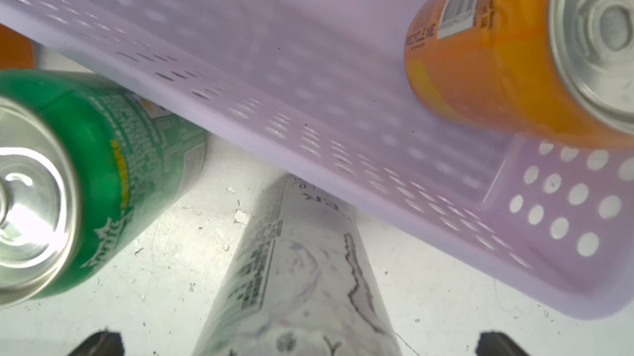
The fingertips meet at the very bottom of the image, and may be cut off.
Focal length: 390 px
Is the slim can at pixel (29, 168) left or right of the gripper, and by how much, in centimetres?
In the left-right direction, the slim can at pixel (29, 168) is displaced from the claw by 7.2 cm left.

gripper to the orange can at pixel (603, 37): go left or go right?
Relative to the gripper, the orange can at pixel (603, 37) is on the right.

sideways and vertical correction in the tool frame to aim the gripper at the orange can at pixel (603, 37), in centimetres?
To center the orange can at pixel (603, 37) on the tool axis, the gripper moves 7.0 cm right and 6.5 cm up.

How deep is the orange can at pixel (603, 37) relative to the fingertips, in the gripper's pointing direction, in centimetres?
Along where the gripper points, the separation between its tips and the orange can at pixel (603, 37) is 2.9 cm.

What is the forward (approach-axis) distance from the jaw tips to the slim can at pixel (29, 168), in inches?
Along the gripper's pointing direction, the slim can at pixel (29, 168) lies ahead of the fingertips by 1.0 in.

